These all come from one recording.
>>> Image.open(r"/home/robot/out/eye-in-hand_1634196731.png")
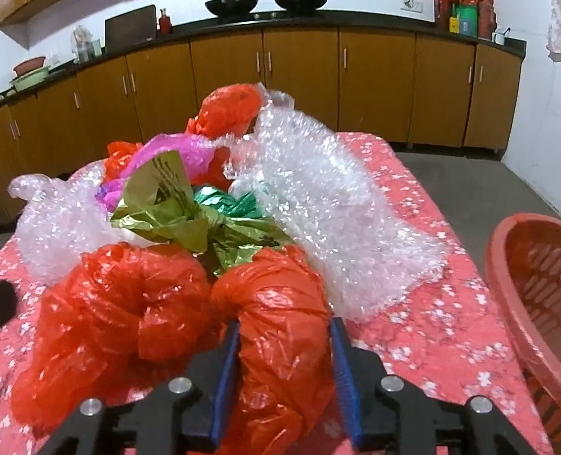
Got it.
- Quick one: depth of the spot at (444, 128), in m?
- 1.51 m.
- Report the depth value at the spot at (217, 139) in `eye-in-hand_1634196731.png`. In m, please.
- 0.25 m.
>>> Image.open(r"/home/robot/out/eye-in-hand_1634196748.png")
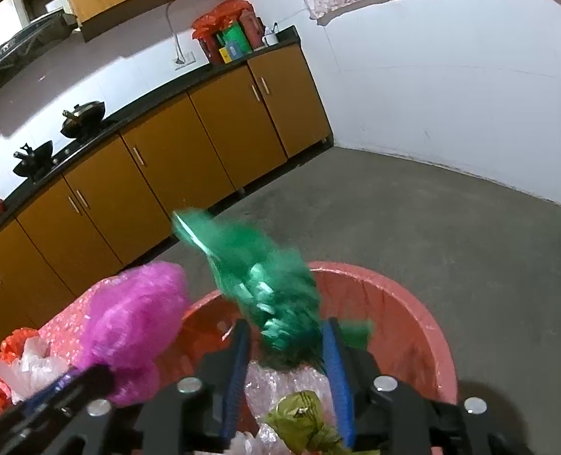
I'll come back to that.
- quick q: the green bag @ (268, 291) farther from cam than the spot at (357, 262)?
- No.
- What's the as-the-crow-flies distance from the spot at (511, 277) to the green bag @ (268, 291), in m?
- 0.89 m.
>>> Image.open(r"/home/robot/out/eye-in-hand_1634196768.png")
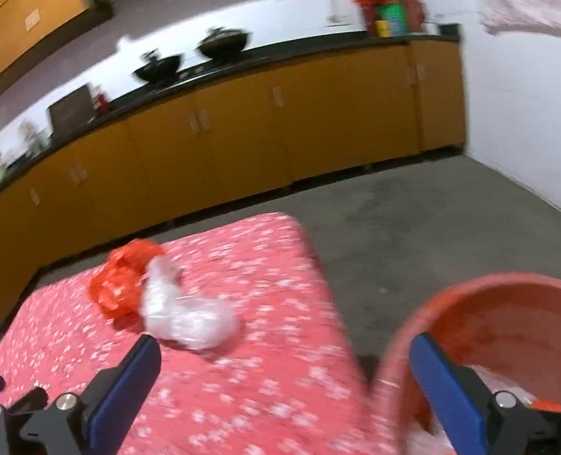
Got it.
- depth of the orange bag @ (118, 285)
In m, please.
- 0.30 m.
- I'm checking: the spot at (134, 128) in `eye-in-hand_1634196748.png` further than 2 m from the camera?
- No.
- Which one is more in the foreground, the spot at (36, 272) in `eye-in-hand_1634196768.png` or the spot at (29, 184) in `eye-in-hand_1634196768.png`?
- The spot at (29, 184) in `eye-in-hand_1634196768.png`.
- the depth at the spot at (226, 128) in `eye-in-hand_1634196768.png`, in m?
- 1.46 m.
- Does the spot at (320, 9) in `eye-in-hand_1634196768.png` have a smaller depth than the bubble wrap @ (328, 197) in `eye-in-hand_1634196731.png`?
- No.
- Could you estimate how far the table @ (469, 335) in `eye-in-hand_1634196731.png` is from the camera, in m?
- 0.16 m.
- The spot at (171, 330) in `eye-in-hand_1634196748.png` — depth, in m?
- 0.14 m.
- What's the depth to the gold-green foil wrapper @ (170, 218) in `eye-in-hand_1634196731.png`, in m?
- 0.17 m.
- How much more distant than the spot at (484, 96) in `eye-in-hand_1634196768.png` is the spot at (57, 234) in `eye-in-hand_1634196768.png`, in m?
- 0.30 m.
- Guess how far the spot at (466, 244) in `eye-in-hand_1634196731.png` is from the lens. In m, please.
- 0.97 m.
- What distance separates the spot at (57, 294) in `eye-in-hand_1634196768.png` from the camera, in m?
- 0.42 m.
